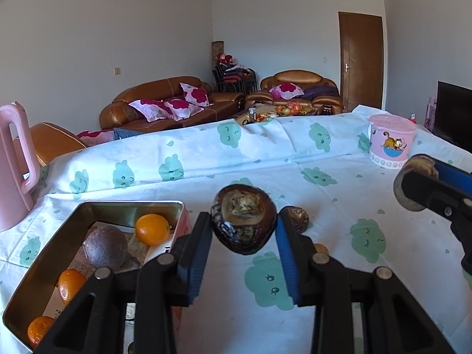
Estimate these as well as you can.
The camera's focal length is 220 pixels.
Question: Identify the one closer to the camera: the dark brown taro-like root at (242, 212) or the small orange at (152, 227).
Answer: the dark brown taro-like root

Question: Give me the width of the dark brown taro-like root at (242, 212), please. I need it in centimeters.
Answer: roughly 3.5 cm

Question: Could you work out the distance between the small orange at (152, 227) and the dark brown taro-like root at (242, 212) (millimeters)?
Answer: roughly 142 mm

